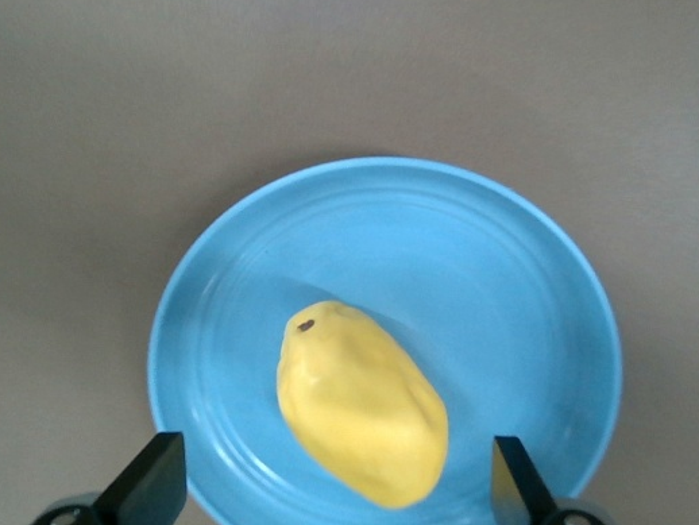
Q1. Would you say point [512, 176] sits under 400 mm away from the camera? (yes/no)
A1. Yes

Q2. Would you say point [432, 512] sits under 110 mm away from the camera? (yes/no)
A2. No

Q3. Would you say point [177, 120] sits under 110 mm away from the camera? (yes/no)
A3. No

